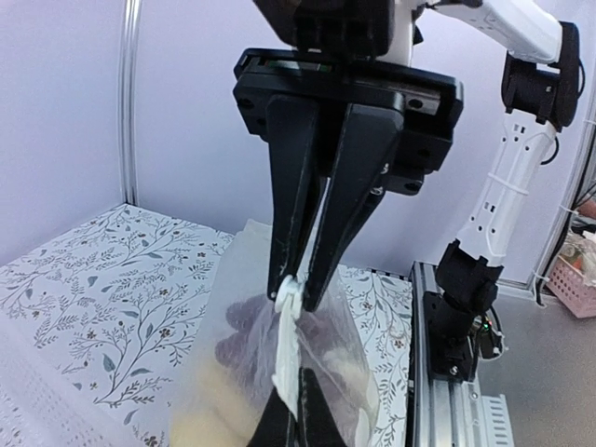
<question>Which of the white perforated basket seen at column 77, row 426 or the bag seen at column 209, row 418 is nearest the gripper's fingertips? Reply in plain English.</question>
<answer>That would be the bag.</answer>
